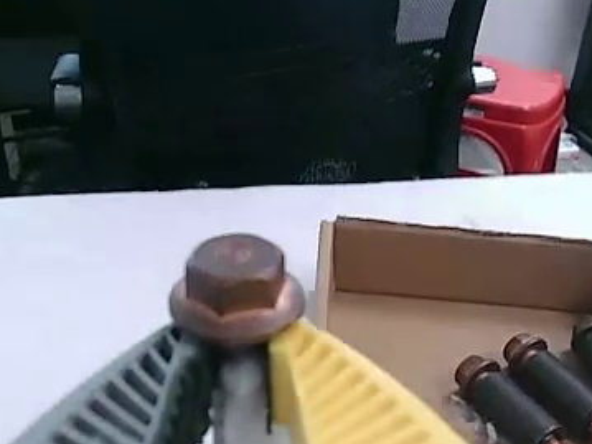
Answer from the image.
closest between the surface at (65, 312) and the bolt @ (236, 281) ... The bolt @ (236, 281).
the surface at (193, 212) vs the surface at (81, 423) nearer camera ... The surface at (81, 423).
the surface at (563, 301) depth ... 37.9 centimetres.
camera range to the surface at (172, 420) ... 10.2 centimetres.
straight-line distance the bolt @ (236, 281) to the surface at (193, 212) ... 31.8 centimetres.
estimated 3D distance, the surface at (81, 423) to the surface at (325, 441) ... 3.2 centimetres.
